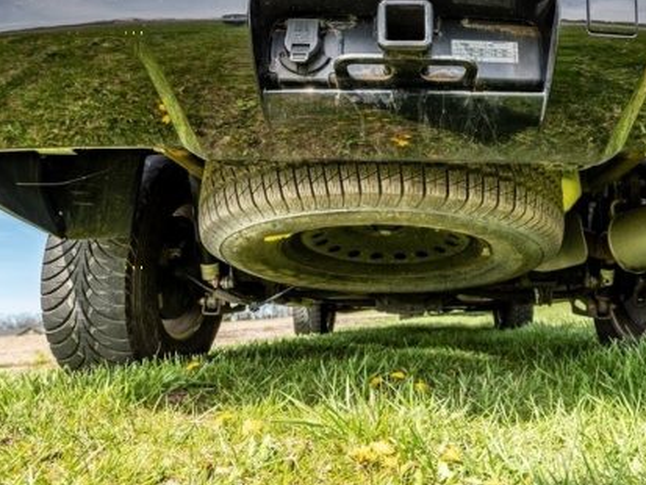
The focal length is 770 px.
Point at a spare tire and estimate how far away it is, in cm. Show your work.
Location: (380, 222)
Edge pixels: (199, 219), (562, 226)
Size in the image = sqrt((562 - 199)^2 + (226 - 219)^2) = 363 px
Actual size ≈ 74.7 cm
Depth = focal length * actual size / size in the image = 770 * 74.7 / 363 = 158.5 cm
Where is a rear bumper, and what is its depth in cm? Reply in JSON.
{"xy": [210, 97], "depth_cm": 128.1}
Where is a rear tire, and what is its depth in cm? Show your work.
Location: (129, 283)
Edge pixels: (69, 370), (190, 186)
Size in the image = sqrt((190 - 69)^2 + (370 - 186)^2) = 220 px
Actual size ≈ 63.2 cm
Depth = focal length * actual size / size in the image = 770 * 63.2 / 220 = 221.2 cm
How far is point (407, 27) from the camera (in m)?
1.240
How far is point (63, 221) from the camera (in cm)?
182.4
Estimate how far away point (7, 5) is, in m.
1.228
